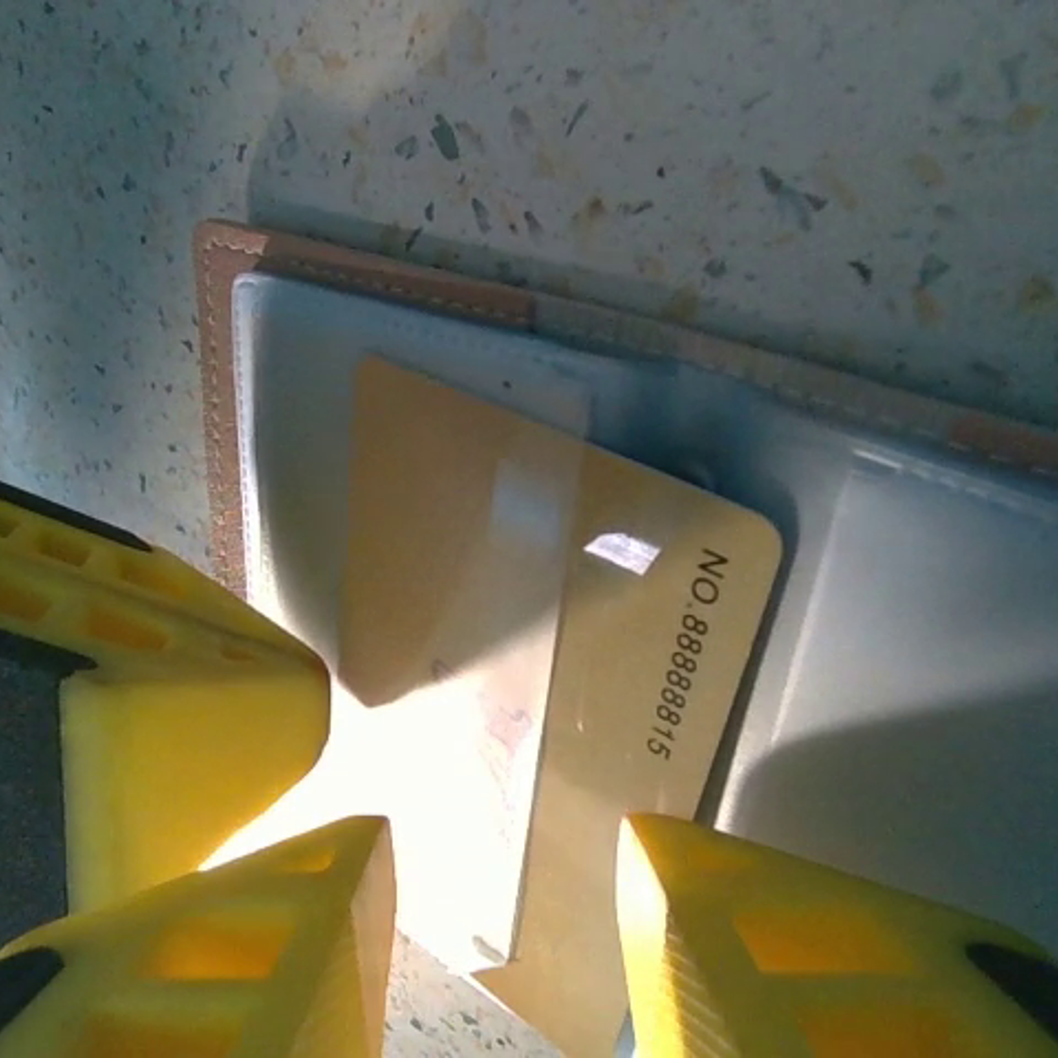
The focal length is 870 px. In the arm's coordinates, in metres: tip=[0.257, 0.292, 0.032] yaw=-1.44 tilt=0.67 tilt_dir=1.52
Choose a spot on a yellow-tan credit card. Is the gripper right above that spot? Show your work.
Yellow-tan credit card: at (666, 640)
Going straight down, the gripper lands at: (594, 778)
Offset right in the image: about 0.009 m
Offset up in the image: about 0.021 m
Image right, in the arm's axes = (cos(yaw), sin(yaw)) = (cos(-1.44), sin(-1.44)) = (0.130, -0.991)
Image up, in the arm's axes = (-sin(yaw), cos(yaw)) = (0.991, 0.130)
Move = offset right * image right + offset up * image up = 0.009 * (0.130, -0.991) + 0.021 * (0.991, 0.130) = (0.022, -0.006) m
Goal = tip + move = (0.257, 0.292) + (0.022, -0.006) = (0.279, 0.286) m
Length of the move = sqrt(0.022^2 + (-0.006)^2) = 0.023 m
Lined up (within 0.02 m)? 0.023 >= 0.02, so no
